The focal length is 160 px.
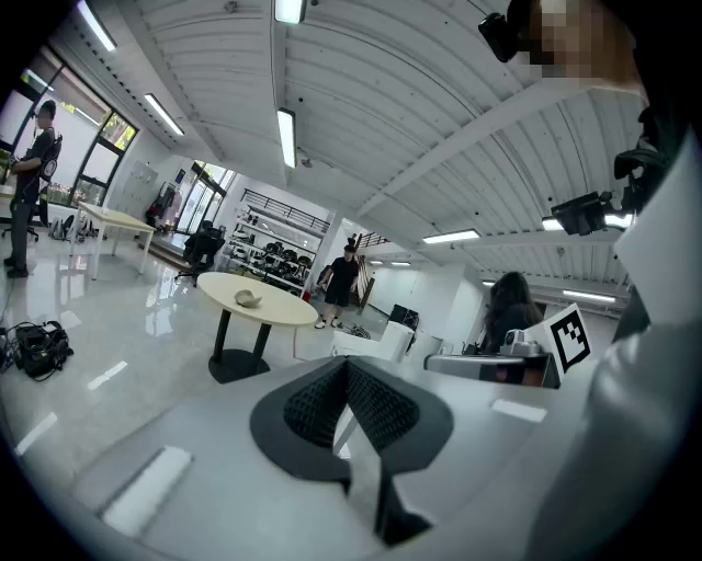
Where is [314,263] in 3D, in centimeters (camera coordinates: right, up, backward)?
(-75.4, 31.1, -385.0)

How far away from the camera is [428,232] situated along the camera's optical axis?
12.500 feet

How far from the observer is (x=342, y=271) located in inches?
124.55

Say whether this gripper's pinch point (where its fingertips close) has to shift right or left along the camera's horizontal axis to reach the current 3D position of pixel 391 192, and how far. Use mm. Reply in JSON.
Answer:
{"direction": "right", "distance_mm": 760}

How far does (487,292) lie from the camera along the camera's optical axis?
4.763m

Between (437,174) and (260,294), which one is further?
(437,174)

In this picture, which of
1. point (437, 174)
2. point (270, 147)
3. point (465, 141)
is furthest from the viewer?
point (270, 147)

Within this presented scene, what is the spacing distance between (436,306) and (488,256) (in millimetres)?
2158

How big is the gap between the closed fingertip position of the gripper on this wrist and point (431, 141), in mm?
2301

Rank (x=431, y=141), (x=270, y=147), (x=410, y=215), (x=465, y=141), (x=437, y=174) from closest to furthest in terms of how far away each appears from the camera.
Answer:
(x=465, y=141)
(x=431, y=141)
(x=437, y=174)
(x=270, y=147)
(x=410, y=215)

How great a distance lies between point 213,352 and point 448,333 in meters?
5.386

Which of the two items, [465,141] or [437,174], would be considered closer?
[465,141]

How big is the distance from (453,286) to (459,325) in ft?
4.156

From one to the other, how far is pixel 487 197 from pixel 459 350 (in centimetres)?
478.0

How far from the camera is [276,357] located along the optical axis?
5.627 feet

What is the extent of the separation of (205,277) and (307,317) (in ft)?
2.756

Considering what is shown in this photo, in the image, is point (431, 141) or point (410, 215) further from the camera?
point (410, 215)

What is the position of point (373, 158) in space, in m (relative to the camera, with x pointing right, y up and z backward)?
(0.411, 1.780, -2.151)

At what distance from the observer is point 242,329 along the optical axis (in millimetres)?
1954

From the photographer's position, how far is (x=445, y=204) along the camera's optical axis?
2448mm

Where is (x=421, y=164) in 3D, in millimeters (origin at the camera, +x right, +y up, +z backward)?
(968, 1434, -1769)

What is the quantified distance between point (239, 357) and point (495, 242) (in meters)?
4.297

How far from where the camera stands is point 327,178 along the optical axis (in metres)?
3.203

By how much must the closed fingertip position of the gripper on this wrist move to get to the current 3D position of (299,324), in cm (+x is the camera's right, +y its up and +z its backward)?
(-30.5, -25.9, -91.0)

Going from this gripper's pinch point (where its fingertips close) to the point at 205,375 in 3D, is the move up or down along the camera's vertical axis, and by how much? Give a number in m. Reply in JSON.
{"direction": "down", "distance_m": 0.750}

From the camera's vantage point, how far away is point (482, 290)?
15.252 ft

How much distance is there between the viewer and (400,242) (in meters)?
4.706
